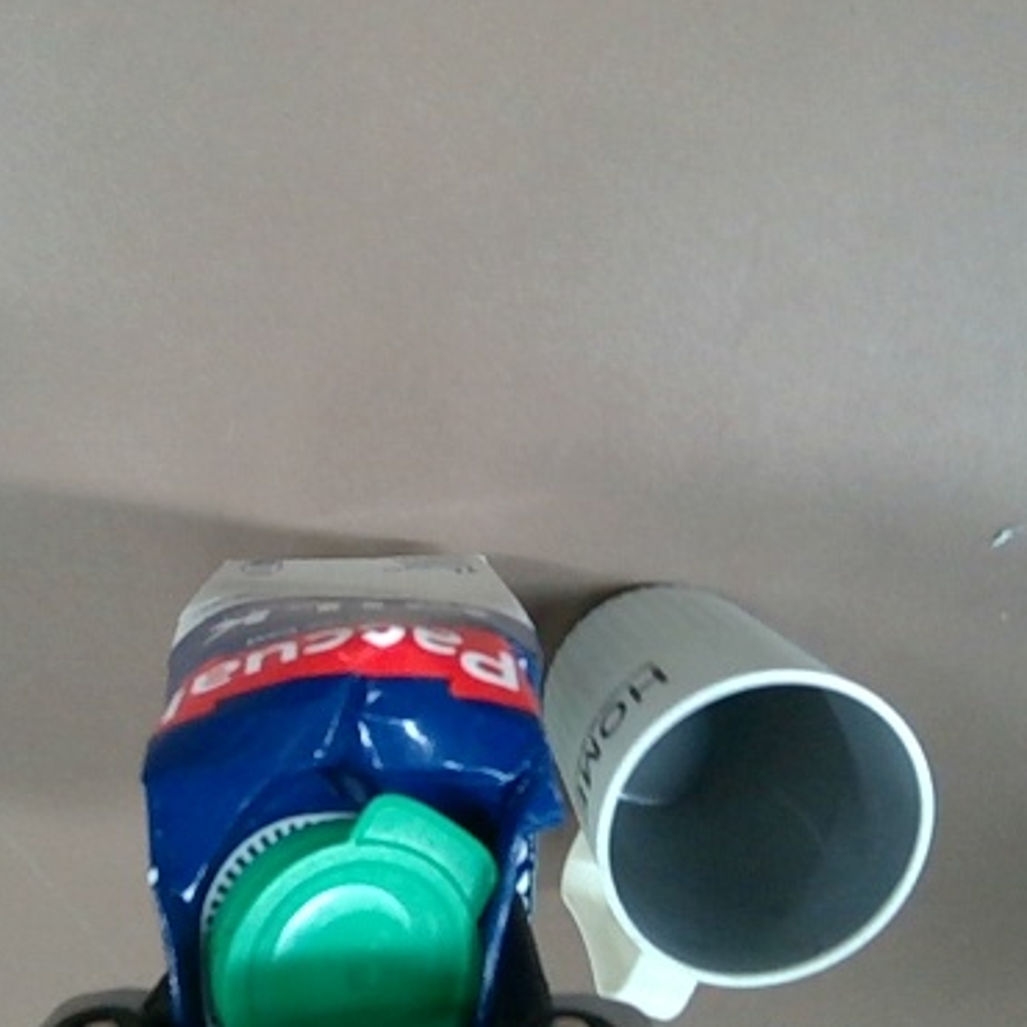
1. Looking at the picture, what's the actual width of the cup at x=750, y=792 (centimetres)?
roughly 8.0 centimetres
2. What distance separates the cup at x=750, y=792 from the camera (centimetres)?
32.2 centimetres from the camera.
